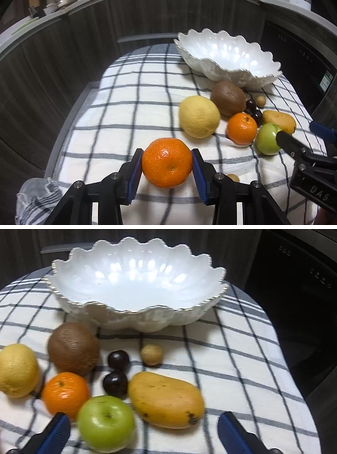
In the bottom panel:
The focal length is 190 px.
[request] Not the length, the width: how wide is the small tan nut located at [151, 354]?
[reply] about 2.7 centimetres
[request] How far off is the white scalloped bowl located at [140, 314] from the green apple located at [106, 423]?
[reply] about 11.2 centimetres
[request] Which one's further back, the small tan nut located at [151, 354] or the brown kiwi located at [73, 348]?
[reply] the small tan nut
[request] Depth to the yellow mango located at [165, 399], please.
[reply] about 16.0 centimetres
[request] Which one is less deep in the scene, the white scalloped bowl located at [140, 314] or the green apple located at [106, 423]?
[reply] the green apple
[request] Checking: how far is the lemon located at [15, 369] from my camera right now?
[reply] about 15.6 centimetres
